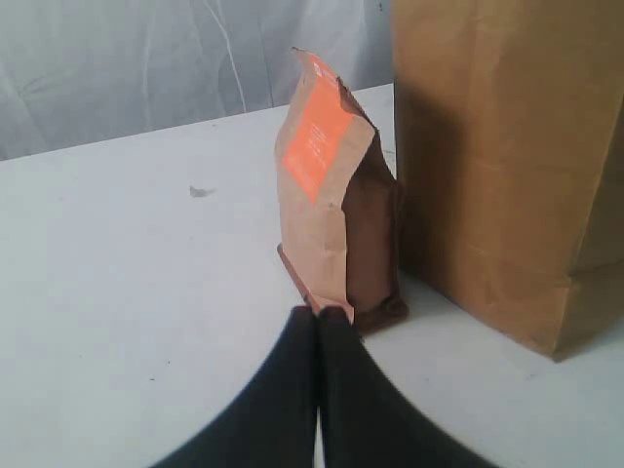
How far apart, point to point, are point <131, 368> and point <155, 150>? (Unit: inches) Estimated: 15 in.
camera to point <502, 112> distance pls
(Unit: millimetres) Estimated at 247 mm.
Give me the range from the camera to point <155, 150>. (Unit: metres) I'd say 0.66 m.
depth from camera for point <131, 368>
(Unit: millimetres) Its depth is about 336 mm.
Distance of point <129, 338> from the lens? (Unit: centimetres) It's 36 cm away.
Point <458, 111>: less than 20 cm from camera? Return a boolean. false
